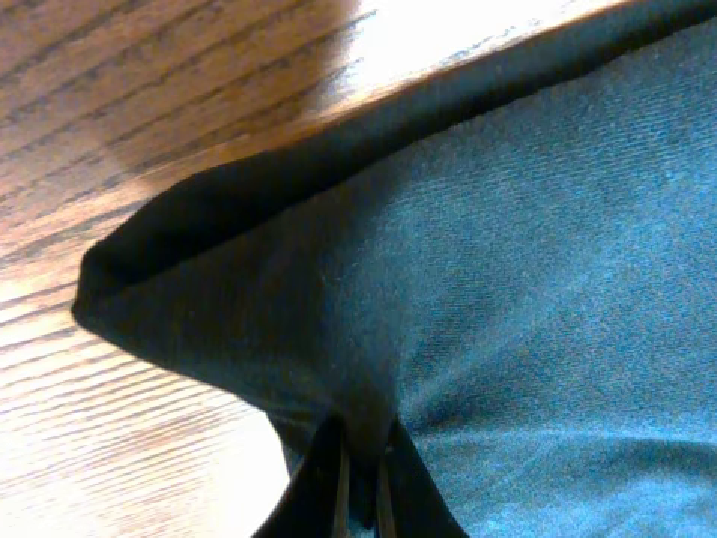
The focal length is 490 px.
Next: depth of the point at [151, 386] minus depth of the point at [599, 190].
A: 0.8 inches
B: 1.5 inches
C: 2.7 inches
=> B
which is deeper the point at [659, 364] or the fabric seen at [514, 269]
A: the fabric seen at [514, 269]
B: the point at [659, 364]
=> B
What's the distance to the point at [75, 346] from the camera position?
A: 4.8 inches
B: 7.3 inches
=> A
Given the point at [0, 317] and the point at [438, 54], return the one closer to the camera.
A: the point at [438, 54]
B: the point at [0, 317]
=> A
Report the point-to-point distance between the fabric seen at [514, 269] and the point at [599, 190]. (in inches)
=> 0.9 inches
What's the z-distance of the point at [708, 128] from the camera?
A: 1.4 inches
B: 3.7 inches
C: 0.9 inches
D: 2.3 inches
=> B
